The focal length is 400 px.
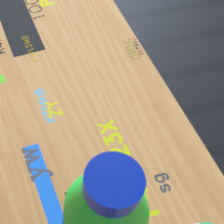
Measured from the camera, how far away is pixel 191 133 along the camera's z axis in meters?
0.367

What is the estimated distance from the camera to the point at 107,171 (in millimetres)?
195

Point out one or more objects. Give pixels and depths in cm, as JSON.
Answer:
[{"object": "bottle", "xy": [104, 217], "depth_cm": 19.8}]

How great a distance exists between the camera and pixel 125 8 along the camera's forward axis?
17.83 inches

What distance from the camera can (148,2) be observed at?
462 millimetres
